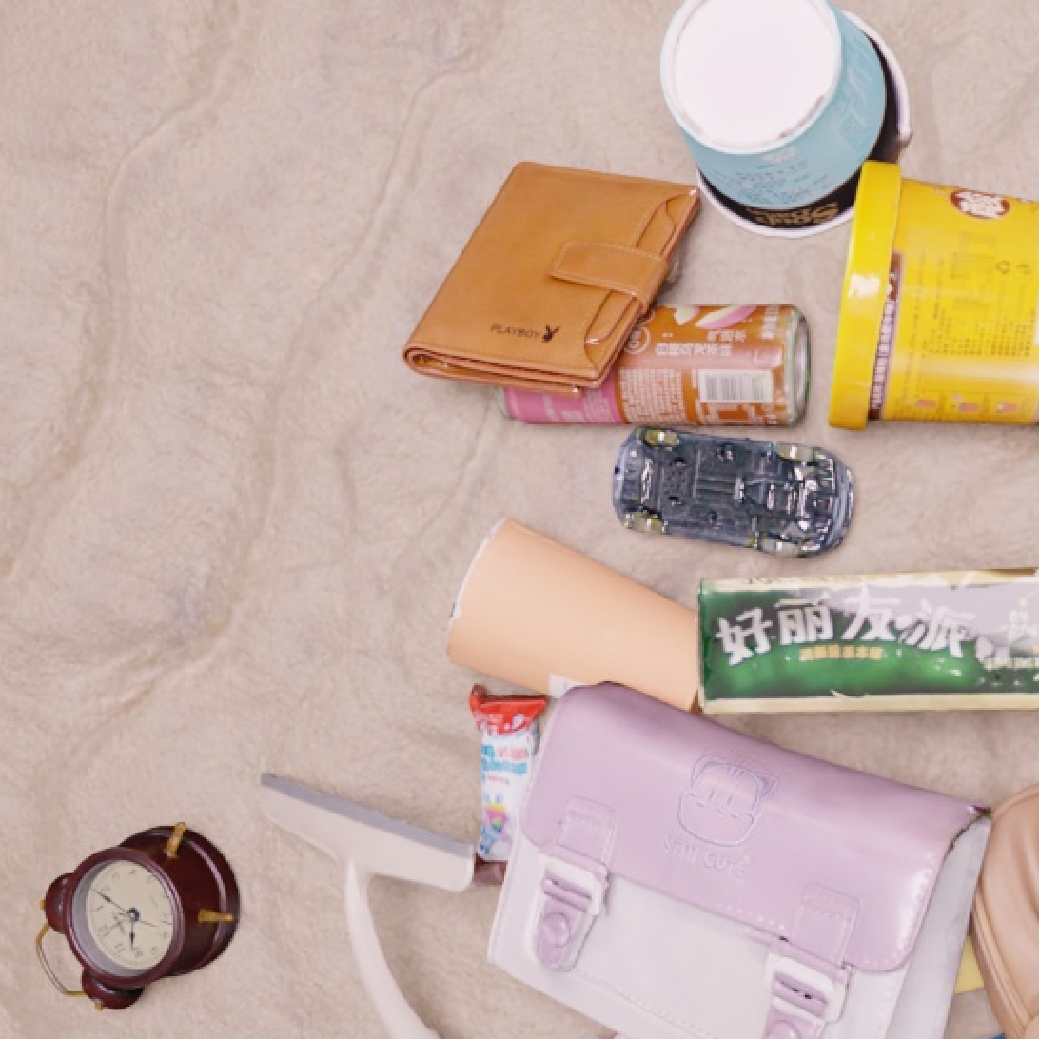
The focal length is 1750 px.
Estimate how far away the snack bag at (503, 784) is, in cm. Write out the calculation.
Opposite edges: (525, 693), (478, 880)
Real size ≈ 9.8 cm
Size in pixels = sqrt((525 - 478)^2 + (880 - 693)^2) = 193 px
Depth = focal length * real size / size in pixels = 1750 * 9.8 / 193 = 88.9 cm
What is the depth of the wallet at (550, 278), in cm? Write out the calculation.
Opposite edges: (403, 361), (697, 190)
Real size ≈ 16.1 cm
Size in pixels = sqrt((697 - 403)^2 + (361 - 190)^2) = 340 px
Depth = focal length * real size / size in pixels = 1750 * 16.1 / 340 = 82.9 cm
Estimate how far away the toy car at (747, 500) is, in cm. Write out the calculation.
Opposite edges: (613, 479), (853, 506)
Real size ≈ 11.7 cm
Size in pixels = sqrt((853 - 613)^2 + (506 - 479)^2) = 242 px
Depth = focal length * real size / size in pixels = 1750 * 11.7 / 242 = 84.6 cm
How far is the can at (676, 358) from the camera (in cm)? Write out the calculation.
Opposite edges: (506, 390), (808, 388)
Real size ≈ 14.6 cm
Size in pixels = sqrt((808 - 506)^2 + (390 - 388)^2) = 302 px
Depth = focal length * real size / size in pixels = 1750 * 14.6 / 302 = 84.6 cm
